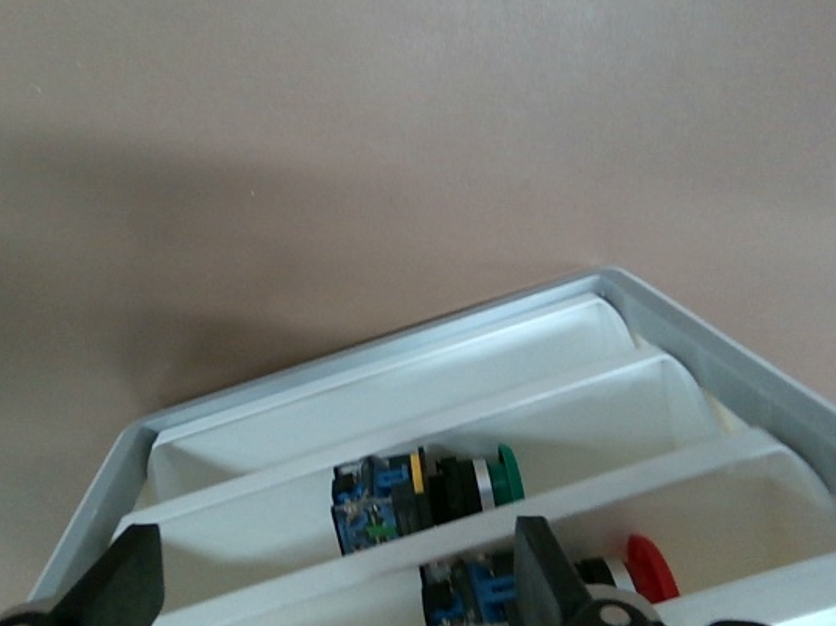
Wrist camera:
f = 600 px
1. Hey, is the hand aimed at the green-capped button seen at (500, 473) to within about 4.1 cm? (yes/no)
No.
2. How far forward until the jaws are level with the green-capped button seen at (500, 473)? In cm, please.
7.7 cm.
